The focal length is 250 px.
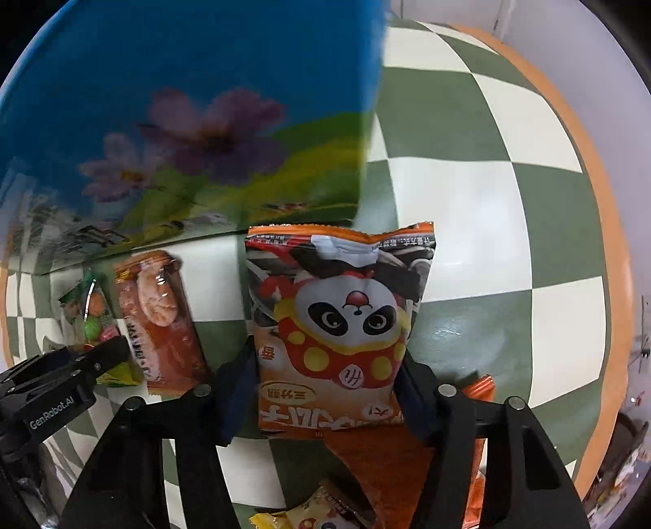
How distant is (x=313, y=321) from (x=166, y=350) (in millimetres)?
100

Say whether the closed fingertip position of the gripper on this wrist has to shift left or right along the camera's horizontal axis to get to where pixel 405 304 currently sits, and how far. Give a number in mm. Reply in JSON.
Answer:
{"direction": "right", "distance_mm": 27}

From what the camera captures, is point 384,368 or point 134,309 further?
point 134,309

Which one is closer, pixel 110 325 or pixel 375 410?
pixel 375 410

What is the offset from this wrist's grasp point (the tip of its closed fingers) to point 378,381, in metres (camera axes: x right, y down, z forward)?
(0.020, 0.003, -0.042)

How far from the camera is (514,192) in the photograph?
108 millimetres

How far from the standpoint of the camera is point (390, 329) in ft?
0.270

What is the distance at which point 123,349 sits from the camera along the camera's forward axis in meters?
0.125

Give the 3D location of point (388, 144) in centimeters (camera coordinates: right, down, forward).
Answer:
(3.6, -7.1, 11.8)

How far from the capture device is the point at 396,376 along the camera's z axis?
8.9 cm

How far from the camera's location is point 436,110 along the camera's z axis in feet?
0.383

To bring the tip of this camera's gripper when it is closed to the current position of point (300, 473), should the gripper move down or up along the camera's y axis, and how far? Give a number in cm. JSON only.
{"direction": "down", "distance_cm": 8.5}

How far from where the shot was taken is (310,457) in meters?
0.119

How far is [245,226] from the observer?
118 millimetres

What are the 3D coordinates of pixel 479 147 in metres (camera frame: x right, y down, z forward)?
(0.093, -0.076, 0.112)

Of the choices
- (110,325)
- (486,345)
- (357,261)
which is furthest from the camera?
(110,325)

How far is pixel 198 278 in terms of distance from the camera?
12.7 cm

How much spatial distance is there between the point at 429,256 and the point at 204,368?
127mm

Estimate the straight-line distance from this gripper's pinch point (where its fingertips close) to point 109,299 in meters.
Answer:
0.162

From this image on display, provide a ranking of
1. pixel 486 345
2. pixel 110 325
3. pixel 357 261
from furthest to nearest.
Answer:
pixel 110 325 → pixel 486 345 → pixel 357 261

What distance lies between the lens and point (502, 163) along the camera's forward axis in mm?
109

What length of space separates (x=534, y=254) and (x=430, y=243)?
92 millimetres

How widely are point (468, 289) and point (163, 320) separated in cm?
16.6

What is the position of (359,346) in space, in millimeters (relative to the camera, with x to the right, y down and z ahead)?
(13, 25, 85)

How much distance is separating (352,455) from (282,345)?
6.0 centimetres

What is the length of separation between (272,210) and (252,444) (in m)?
0.132
